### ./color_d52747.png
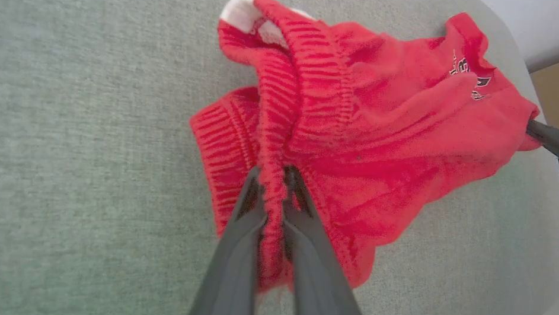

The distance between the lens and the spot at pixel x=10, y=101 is 0.094 m.
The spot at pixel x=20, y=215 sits 0.094 m from the camera.
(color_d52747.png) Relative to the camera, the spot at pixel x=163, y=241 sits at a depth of 0.115 m.
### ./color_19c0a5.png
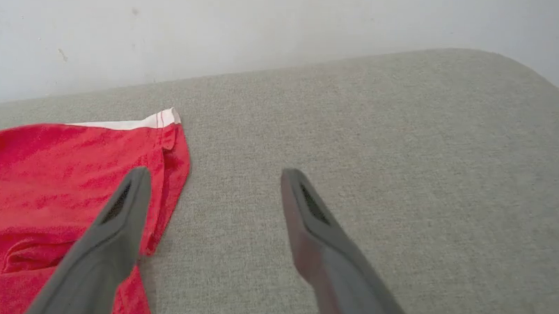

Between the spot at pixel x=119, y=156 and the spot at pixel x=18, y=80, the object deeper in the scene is the spot at pixel x=18, y=80.
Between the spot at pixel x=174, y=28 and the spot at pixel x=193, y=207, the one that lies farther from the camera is the spot at pixel x=174, y=28.
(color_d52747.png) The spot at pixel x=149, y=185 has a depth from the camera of 0.114 m.
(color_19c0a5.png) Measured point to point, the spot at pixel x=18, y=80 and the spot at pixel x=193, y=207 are 0.432 m apart.
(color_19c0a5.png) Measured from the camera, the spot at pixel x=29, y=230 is 0.188 m away.
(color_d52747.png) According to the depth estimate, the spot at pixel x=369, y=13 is 0.206 m from the camera.
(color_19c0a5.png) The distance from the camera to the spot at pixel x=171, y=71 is 0.493 m.
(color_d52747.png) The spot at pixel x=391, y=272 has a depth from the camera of 0.180 m.
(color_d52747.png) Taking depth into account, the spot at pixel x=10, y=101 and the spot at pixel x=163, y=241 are 0.071 m apart.
